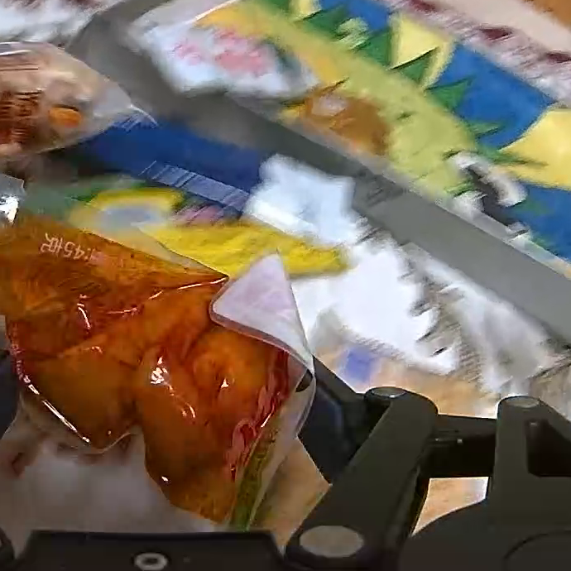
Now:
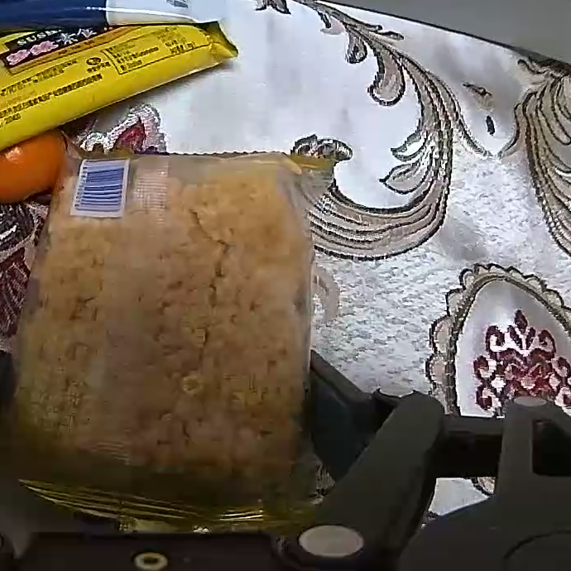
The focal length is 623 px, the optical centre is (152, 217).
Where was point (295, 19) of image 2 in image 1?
[380, 262]
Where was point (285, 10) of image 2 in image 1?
[378, 249]
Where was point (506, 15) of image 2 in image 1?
[547, 301]
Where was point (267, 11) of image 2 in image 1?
[364, 246]
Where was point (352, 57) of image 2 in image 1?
[415, 309]
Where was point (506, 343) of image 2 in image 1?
hidden
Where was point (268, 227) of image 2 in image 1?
hidden
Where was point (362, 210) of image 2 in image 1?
hidden
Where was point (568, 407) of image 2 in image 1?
out of view
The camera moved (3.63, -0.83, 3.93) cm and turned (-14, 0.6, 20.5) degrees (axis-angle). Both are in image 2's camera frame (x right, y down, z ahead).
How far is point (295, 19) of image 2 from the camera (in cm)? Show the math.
In image 1: (380, 262)
Lens distortion: too large to triangulate
Depth: about 22.0 cm
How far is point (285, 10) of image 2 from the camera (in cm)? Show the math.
In image 1: (378, 249)
Lens distortion: too large to triangulate
Depth: about 22.4 cm
